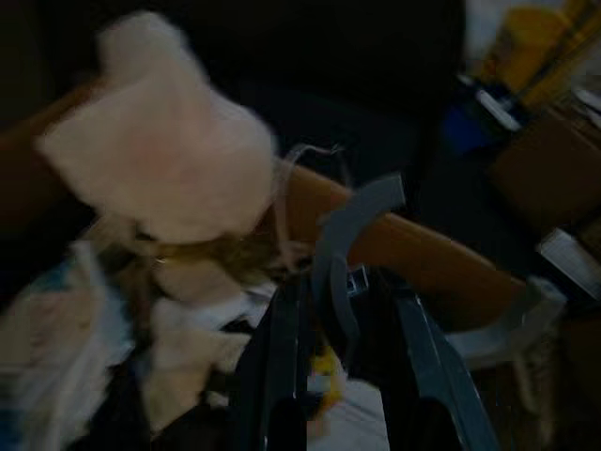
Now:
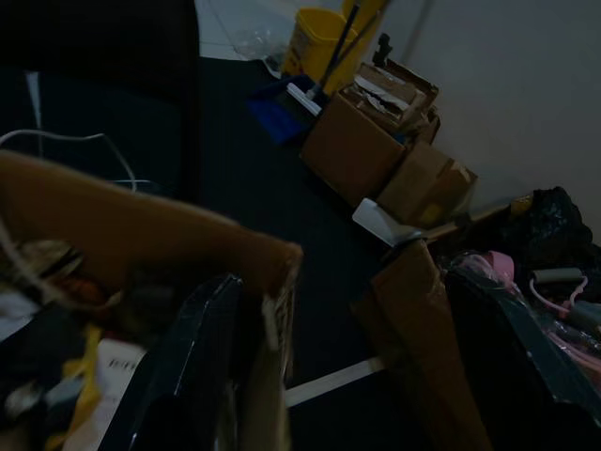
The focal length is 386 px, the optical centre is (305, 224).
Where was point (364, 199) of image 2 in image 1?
[559, 231]
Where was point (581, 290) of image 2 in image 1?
out of view
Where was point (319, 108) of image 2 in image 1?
[514, 121]
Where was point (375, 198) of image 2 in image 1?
[577, 235]
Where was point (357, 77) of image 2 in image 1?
[580, 91]
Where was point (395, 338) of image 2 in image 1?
[586, 406]
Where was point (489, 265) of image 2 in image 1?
out of view
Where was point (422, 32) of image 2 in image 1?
out of view
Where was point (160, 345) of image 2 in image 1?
on the gripper
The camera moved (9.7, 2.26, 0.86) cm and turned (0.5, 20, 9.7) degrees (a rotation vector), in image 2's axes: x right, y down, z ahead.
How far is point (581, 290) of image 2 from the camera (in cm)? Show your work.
Match in image 1: out of view, so can't triangulate
Depth ≈ 79.2 cm
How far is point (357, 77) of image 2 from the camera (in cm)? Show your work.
Match in image 1: (580, 91)
Lens distortion: small
With the camera's turn undone = (580, 91) rotated by (-0.5, -20, -9.7) degrees = (391, 87)
Disparity in x = 391 − 357 = 34 px
Pixels from centre = 391 − 305 = 86 px
Depth = (focal length × move right − pixels from centre × move ahead) ÷ disparity = (386 × 9.7 − 86 × 0.86) ÷ 34 = (3744.2 − 73.96) ÷ 34 = 3670.24 ÷ 34 = 107.9 cm
